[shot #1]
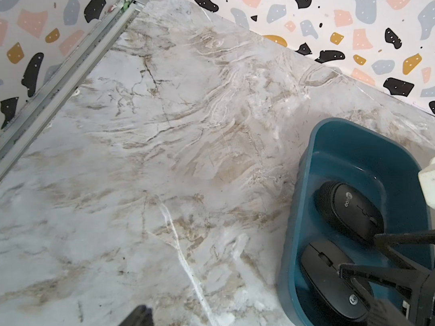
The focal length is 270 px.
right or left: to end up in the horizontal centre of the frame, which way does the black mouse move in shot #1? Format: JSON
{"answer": "left"}
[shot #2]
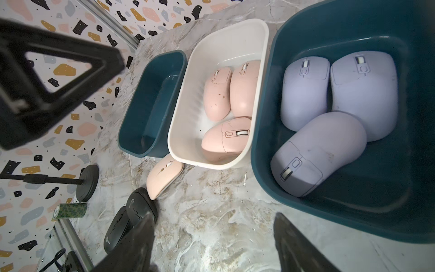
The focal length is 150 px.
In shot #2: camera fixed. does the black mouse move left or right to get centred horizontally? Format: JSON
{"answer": "right"}
